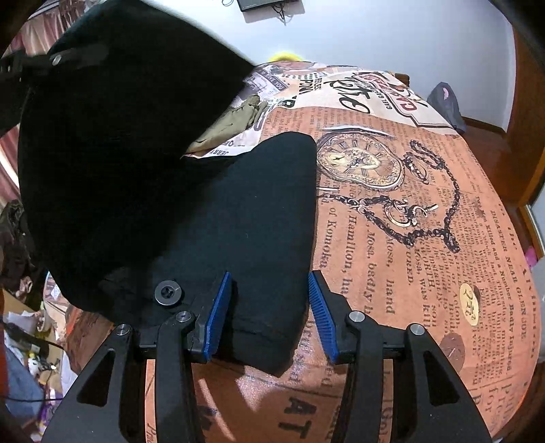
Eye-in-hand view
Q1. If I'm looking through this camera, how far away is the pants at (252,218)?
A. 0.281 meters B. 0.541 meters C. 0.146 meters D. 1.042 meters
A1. C

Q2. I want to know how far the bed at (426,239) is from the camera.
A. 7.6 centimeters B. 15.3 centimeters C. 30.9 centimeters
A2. B

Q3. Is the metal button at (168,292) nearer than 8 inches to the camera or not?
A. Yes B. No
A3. A

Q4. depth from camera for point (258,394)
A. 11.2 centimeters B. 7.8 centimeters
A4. B

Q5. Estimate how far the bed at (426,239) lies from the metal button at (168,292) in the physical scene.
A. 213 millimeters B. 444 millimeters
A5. A

